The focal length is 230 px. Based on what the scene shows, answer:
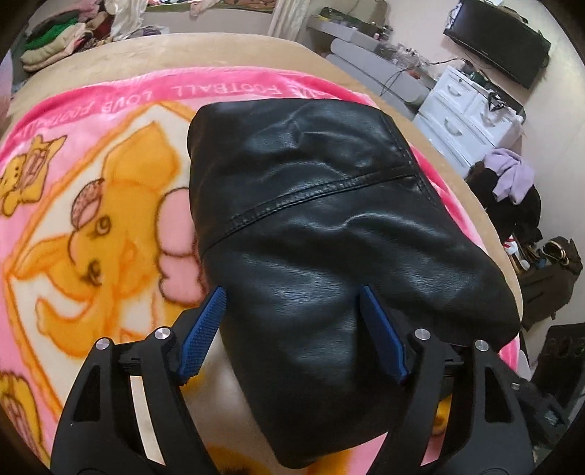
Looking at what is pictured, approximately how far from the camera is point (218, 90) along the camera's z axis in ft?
1.24

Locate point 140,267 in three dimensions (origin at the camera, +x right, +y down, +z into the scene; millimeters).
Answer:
(-137, 31, 169)

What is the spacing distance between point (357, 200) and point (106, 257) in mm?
223

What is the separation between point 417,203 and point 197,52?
34.73 inches

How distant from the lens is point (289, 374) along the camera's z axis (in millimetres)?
101

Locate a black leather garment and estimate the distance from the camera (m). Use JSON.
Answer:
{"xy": [329, 234], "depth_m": 0.126}

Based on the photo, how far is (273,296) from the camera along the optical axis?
118 millimetres

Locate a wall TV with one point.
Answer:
[497,40]

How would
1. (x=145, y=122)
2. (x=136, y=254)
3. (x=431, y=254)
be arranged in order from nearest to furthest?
(x=431, y=254) → (x=136, y=254) → (x=145, y=122)

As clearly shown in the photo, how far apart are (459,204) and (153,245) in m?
0.53

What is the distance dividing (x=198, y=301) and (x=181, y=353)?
0.11 metres

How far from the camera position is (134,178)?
0.714ft

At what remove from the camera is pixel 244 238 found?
0.428ft

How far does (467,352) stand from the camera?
2.38 inches

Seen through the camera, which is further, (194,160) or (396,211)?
(194,160)

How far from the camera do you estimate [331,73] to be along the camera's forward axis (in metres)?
0.72

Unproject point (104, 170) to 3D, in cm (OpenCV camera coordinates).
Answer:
(-24.3, -8.1, 20.9)

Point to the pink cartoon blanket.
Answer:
[95,219]

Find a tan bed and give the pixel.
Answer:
(182,51)

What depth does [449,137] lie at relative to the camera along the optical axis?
3.304 feet

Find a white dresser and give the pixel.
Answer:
[471, 117]

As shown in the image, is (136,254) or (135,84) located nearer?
(136,254)
